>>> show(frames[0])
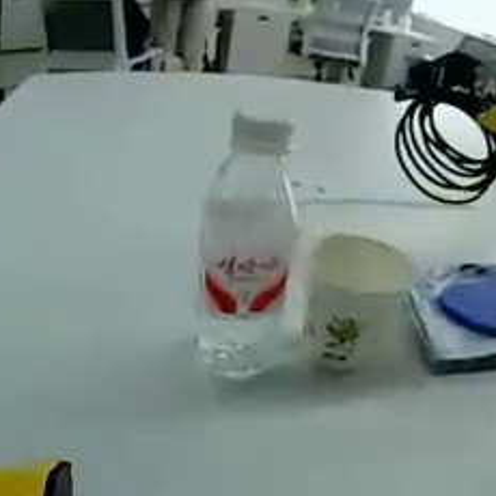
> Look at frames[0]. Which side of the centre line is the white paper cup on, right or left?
Right.
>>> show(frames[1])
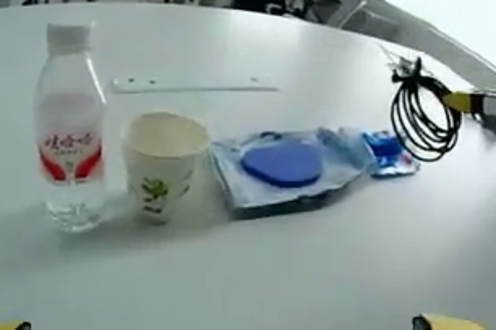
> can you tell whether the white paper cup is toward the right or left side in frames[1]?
Left.
